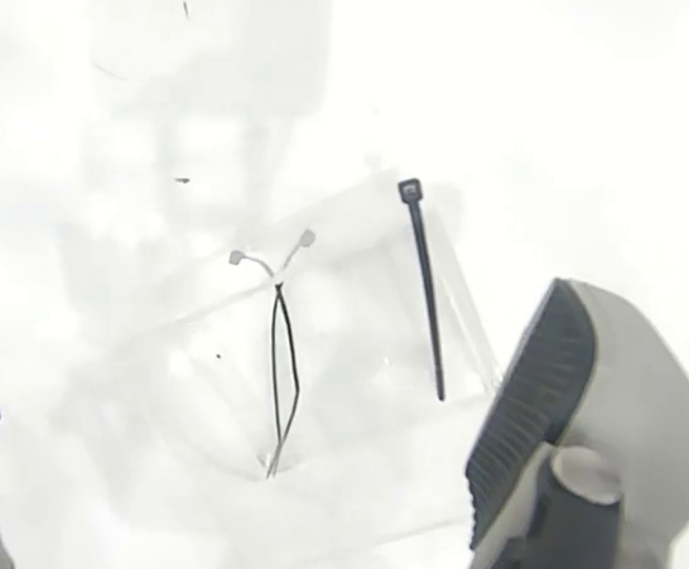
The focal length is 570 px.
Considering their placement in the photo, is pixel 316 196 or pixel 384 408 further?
pixel 384 408

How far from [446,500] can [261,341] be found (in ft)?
0.313

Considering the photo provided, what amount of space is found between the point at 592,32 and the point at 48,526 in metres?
0.258

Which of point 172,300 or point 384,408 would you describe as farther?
point 384,408

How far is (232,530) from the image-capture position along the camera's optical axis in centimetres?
22.3

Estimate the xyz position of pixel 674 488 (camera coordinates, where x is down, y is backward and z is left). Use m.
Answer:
(0.026, -0.081, -0.040)

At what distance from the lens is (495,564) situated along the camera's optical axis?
7.3cm

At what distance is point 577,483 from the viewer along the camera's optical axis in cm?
7.5

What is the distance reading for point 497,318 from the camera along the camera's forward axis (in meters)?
0.193

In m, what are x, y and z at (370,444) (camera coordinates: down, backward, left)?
(0.058, -0.210, -0.007)

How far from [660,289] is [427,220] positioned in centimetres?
7.5

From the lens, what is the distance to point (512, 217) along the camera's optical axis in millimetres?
180

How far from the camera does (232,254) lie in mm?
176

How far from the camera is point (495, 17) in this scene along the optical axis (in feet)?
0.516

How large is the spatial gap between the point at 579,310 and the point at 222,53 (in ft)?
0.375

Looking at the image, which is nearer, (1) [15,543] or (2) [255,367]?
(2) [255,367]

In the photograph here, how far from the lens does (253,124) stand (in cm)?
16.1

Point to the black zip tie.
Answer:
[430, 297]
